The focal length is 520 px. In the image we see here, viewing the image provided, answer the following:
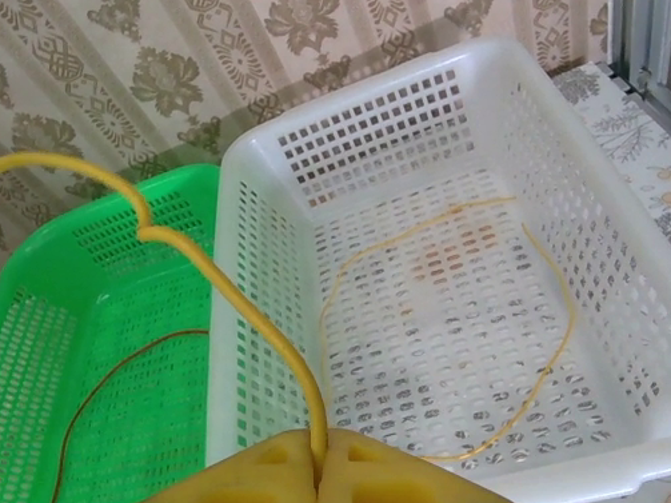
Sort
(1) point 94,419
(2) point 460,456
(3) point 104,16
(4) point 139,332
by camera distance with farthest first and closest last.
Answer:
(4) point 139,332, (1) point 94,419, (3) point 104,16, (2) point 460,456

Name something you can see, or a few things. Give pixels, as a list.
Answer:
- yellow cable [234,294]

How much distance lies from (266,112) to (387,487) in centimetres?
49.0

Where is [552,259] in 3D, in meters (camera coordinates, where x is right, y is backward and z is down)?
(0.159, -0.388, 0.006)

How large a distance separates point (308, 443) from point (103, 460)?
16.90 inches

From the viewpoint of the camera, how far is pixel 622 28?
506mm

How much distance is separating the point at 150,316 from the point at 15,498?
0.192 metres

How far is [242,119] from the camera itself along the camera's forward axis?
524 mm

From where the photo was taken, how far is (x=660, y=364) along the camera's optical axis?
0.272 m

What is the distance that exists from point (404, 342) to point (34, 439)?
34.2 cm

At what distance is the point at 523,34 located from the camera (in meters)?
0.511

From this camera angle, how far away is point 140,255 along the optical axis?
1.801 feet

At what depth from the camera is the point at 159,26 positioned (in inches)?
17.50

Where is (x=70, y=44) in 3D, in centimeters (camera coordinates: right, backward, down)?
(-23.2, -44.2, -18.0)

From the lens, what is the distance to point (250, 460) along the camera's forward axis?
7.8cm

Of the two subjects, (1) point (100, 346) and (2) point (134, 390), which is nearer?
(2) point (134, 390)

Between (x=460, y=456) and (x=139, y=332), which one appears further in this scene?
(x=139, y=332)

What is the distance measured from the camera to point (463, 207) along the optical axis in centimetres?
46.1
